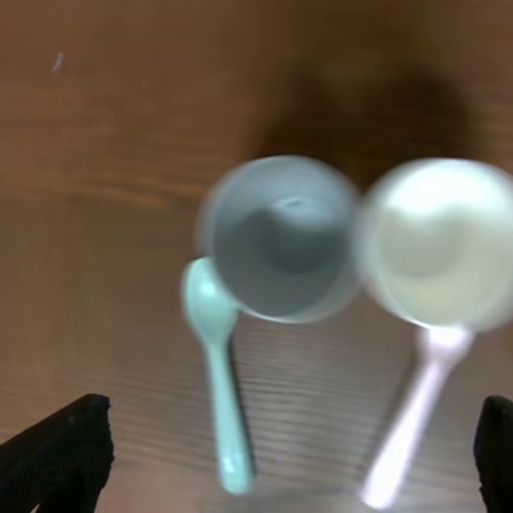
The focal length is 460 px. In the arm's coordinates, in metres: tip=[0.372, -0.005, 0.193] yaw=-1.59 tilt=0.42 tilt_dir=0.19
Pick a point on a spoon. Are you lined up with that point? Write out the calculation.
Spoon: pixel (213, 312)
Going straight down, the gripper lands at: (308, 318)
Error right in the image: about -0.064 m
Error up in the image: about -0.011 m
Image right, in the arm's axes = (cos(yaw), sin(yaw)) = (cos(-1.59), sin(-1.59)) = (-0.019, -1.000)
Image up, in the arm's axes = (-sin(yaw), cos(yaw)) = (1.000, -0.019)
Move = error right * image right + error up * image up = -0.064 * (-0.019, -1.000) + (-0.011) * (1.000, -0.019) = (-0.010, 0.064) m
Target = tip + move = (0.372, -0.005) + (-0.010, 0.064) = (0.362, 0.059) m
Distance to move = sqrt((-0.010)^2 + 0.064^2) = 0.065 m
Lined up (within 0.02 m)? 0.065 >= 0.02, so no
